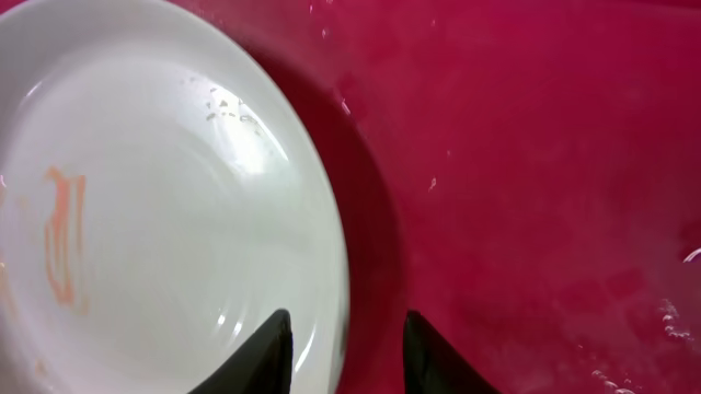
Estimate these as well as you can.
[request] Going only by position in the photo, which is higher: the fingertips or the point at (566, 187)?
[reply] The point at (566, 187).
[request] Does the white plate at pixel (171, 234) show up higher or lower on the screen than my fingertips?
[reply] Higher.
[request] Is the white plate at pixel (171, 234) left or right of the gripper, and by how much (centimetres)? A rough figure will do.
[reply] 7 cm to the left.
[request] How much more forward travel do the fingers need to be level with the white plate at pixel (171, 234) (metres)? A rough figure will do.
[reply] Roughly 0.04 m.
